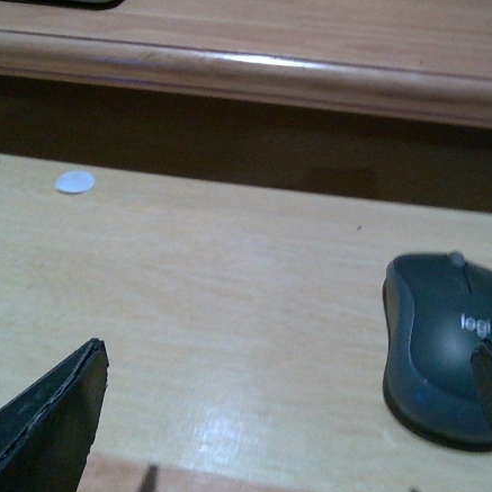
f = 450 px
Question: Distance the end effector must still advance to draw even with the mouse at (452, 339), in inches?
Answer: around 2.2 inches

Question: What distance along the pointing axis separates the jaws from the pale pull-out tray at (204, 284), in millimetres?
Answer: around 120 millimetres

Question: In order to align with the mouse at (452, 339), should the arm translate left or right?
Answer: right

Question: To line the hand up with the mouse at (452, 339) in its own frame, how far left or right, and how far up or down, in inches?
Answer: 2.7 inches to the right; 1.7 inches down

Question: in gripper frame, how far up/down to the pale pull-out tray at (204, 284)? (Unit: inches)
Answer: 2.4 inches down

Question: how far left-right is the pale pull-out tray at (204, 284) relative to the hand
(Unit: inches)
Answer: 1.2 inches to the left

